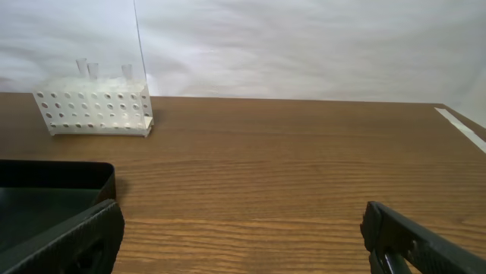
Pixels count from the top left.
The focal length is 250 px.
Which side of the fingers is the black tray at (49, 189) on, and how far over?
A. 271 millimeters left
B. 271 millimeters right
A

